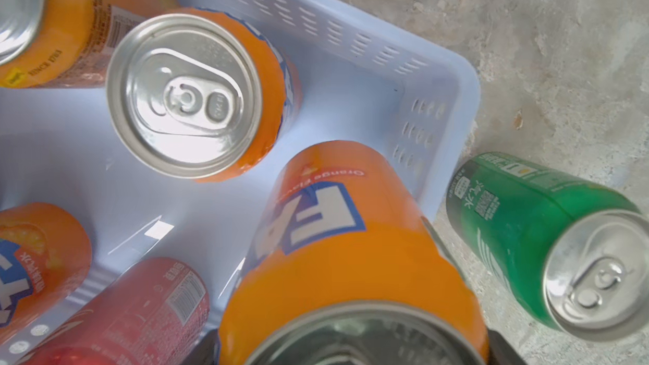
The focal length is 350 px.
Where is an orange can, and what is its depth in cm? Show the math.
Pixel: (341, 247)
Edge pixels: (236, 289), (470, 289)
Size in the image = 470 - 236 = 234 px
Physical size ≈ 5.3 cm
Distance from the camera = focal length · physical size / size in the image = 350 · 5.3 / 234 = 7.9 cm
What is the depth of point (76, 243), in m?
0.23
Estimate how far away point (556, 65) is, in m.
0.25
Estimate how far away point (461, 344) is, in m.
0.07
